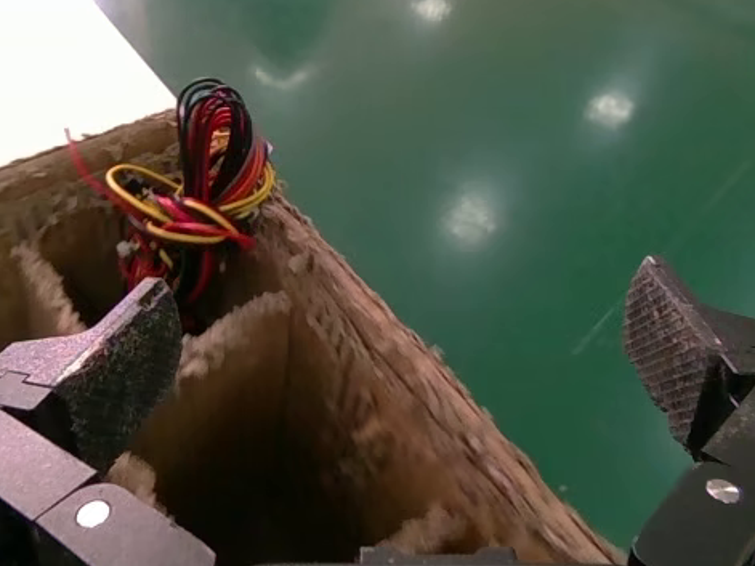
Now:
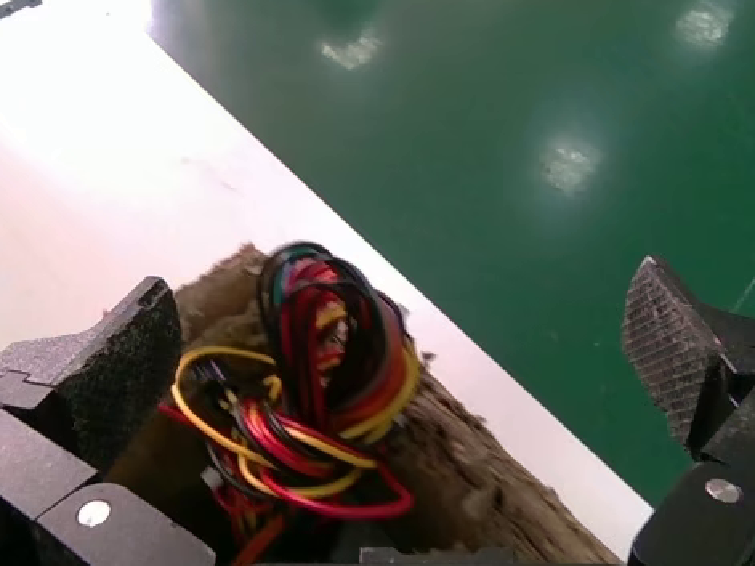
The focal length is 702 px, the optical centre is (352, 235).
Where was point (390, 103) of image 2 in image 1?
[310, 122]
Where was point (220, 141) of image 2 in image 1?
[145, 106]
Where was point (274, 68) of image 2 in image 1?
[206, 72]
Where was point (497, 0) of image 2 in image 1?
[422, 48]
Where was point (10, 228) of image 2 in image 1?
out of view
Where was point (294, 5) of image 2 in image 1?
[234, 18]
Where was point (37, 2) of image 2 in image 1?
out of view
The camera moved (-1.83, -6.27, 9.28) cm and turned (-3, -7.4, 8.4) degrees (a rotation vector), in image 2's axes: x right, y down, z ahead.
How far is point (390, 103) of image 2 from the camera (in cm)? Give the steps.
Match in image 1: (310, 122)
Lens distortion: small
Corrected for the turn = (310, 122) rotated by (3, 7.4, -8.4) degrees = (382, 85)
Parallax in y = 85 - 103 = -18 px
Pixels from centre = 85 - 235 = -150 px
Depth = (focal length * move down - pixels from centre * move ahead) / parallax = (702 * (-6.27) - (-150) * 9.28) / (-18) = (-4401.54 - (-1392)) / (-18) = -3009.54 / (-18) = 167.2 cm
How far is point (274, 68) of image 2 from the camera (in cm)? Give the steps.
Match in image 1: (206, 72)
Lens distortion: small
Corrected for the turn = (206, 72) rotated by (3, 7.4, -8.4) degrees = (272, 53)
Parallax in y = 53 - 68 = -15 px
Pixels from centre = 53 - 235 = -182 px
Depth = (focal length * move down - pixels from centre * move ahead) / parallax = (702 * (-6.27) - (-182) * 9.28) / (-15) = (-4401.54 - (-1688.96)) / (-15) = -2712.58 / (-15) = 180.8 cm
